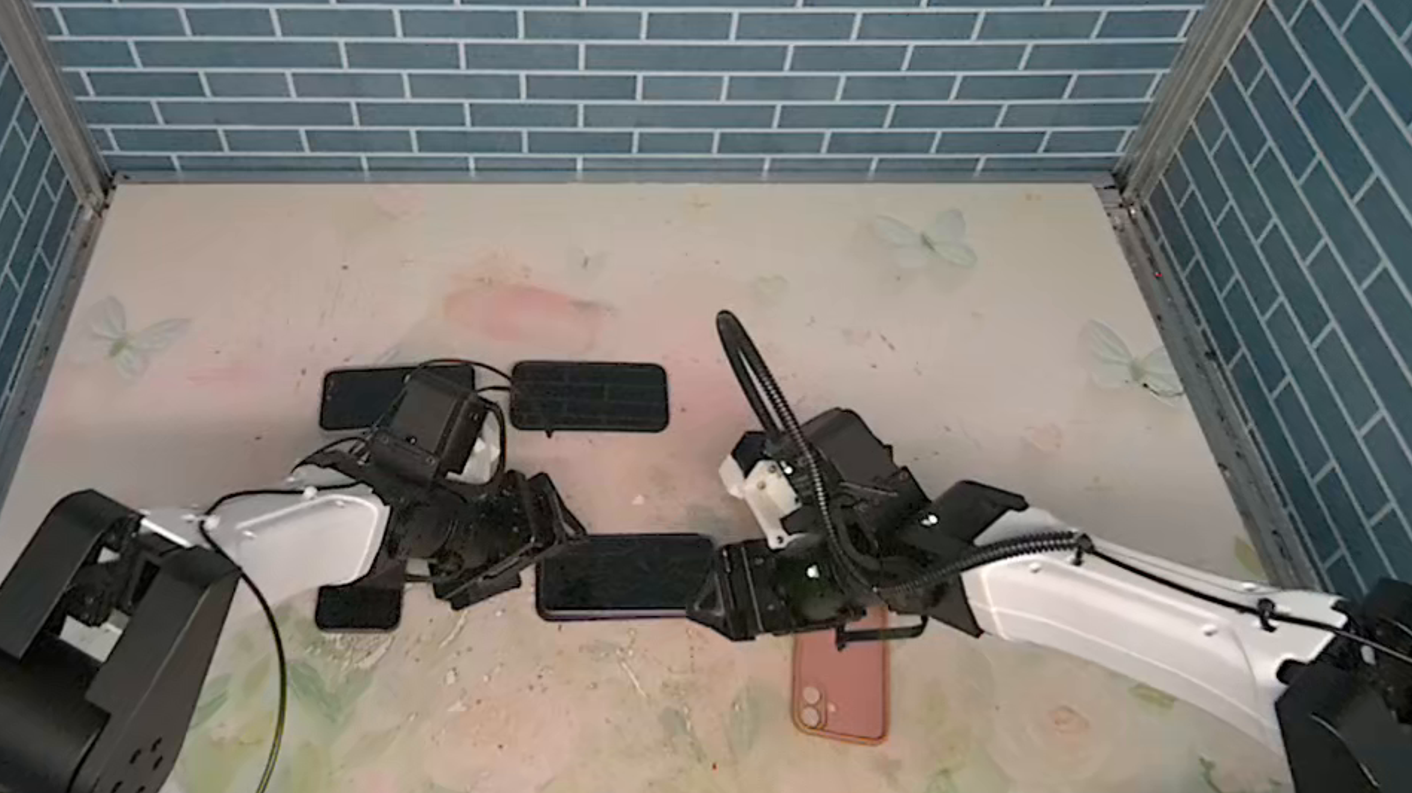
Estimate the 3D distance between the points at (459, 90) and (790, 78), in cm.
35.5
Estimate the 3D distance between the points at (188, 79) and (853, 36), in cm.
70.5
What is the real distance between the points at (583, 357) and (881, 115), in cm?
44.3
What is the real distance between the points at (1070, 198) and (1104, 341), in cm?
20.2
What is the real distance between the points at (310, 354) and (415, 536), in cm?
41.0
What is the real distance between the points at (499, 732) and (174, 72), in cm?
74.6
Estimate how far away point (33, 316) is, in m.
1.158
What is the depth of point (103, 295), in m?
1.138
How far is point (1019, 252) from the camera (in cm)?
118.9
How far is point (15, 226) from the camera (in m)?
1.126
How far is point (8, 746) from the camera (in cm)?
46.2
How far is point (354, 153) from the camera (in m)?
1.261
